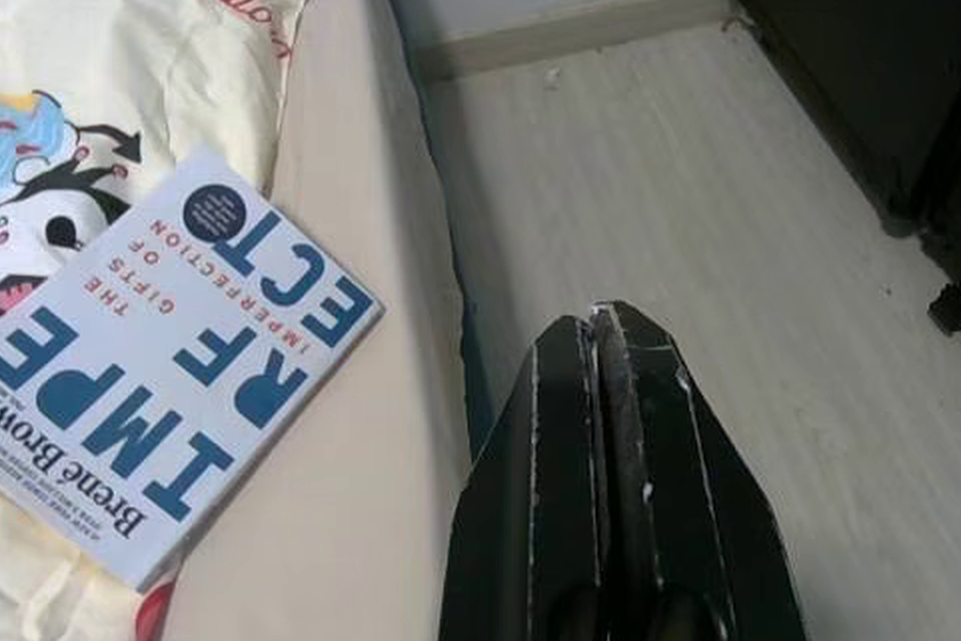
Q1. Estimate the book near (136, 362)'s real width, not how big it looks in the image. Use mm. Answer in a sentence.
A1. From the image, the width of the book near (136, 362) is estimated at 202 mm.

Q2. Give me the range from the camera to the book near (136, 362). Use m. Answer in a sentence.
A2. The camera sees the book near (136, 362) at a depth of 0.447 m.

